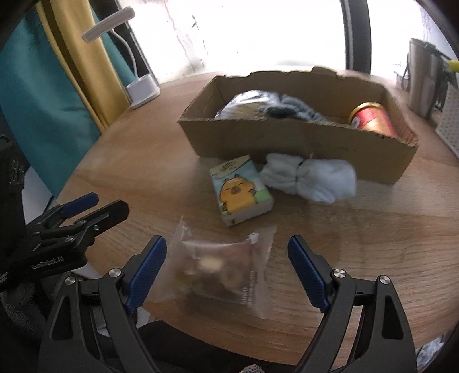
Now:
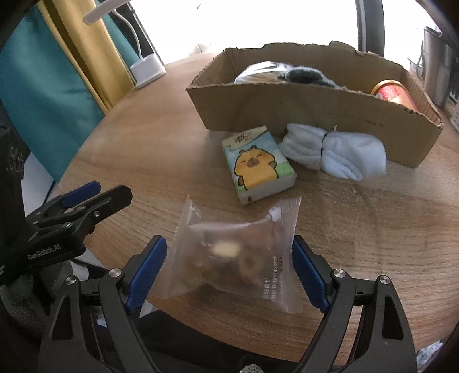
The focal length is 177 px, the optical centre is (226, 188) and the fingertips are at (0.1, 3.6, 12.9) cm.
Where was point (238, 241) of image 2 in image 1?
[222, 257]
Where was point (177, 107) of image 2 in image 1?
[170, 131]
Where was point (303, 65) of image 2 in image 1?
[286, 94]
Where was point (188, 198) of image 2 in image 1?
[181, 218]
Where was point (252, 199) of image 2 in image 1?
[235, 221]
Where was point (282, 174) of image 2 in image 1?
[260, 200]
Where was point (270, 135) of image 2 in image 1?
[252, 164]
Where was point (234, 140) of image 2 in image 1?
[219, 169]
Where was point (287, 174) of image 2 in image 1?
[265, 200]
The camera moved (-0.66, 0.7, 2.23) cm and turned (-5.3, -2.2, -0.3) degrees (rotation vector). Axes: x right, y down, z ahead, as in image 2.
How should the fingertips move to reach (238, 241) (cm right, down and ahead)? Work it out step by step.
Match in image 1: (222, 257)
Lens distortion: too large to triangulate
Depth by eye ≈ 9.7 cm
Right of the camera = (x - centre x) · depth / focal length = (238 - 226) · 9.7 / 177 = 0.7 cm
Down from the camera = (y - centre y) · depth / focal length = (241 - 188) · 9.7 / 177 = 2.9 cm
From the fingertips = (right, down, depth) - fingertips = (0.7, 2.9, 9.7) - (0.1, 3.6, 12.9) = (0.6, -0.7, -3.2) cm
Between the fingers? maybe
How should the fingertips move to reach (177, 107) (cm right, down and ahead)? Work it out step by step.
Match in image 1: (170, 131)
Lens distortion: too large to triangulate
Depth by eye ≈ 27.9 cm
Right of the camera ≈ -8.7 cm
Down from the camera ≈ -14.1 cm
From the fingertips = (right, down, depth) - fingertips = (-8.7, -14.1, 27.9) - (0.1, 3.6, 12.9) = (-8.8, -17.7, 15.0) cm
Between the fingers? no
